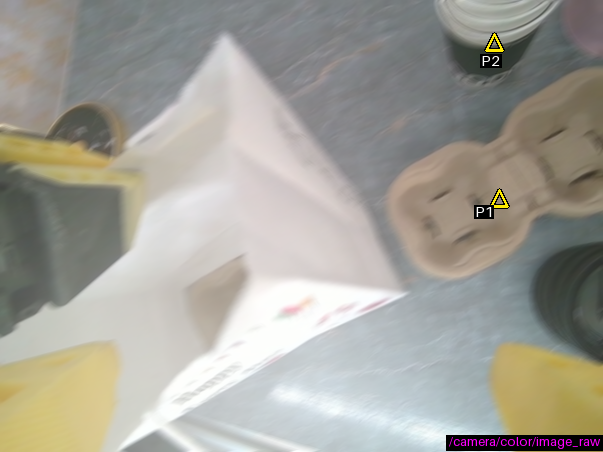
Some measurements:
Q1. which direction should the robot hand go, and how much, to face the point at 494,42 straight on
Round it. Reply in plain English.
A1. Roughly 0.15 m to the right and 0.07 m up.

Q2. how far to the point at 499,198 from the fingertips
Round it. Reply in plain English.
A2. 0.27 m.

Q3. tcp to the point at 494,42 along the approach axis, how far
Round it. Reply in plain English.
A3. About 0.25 m along the axis.

